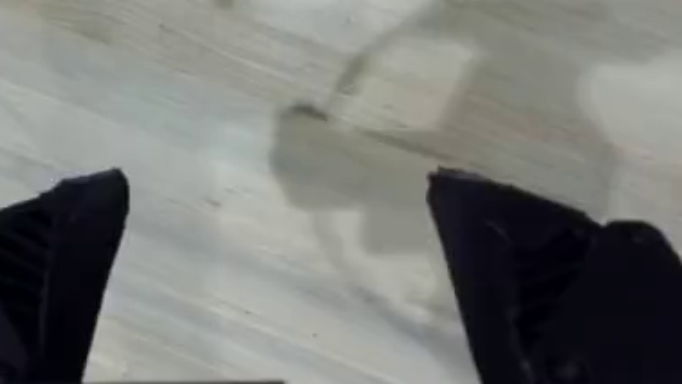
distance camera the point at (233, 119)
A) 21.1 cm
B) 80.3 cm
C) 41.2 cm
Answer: C) 41.2 cm
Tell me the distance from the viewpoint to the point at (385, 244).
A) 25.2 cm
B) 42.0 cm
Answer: B) 42.0 cm
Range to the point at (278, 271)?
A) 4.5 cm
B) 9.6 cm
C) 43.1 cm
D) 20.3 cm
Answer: C) 43.1 cm
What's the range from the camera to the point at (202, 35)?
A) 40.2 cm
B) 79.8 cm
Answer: A) 40.2 cm
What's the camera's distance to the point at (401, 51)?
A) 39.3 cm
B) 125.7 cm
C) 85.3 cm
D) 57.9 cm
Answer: A) 39.3 cm
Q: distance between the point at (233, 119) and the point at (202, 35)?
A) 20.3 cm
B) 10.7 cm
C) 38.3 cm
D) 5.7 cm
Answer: D) 5.7 cm
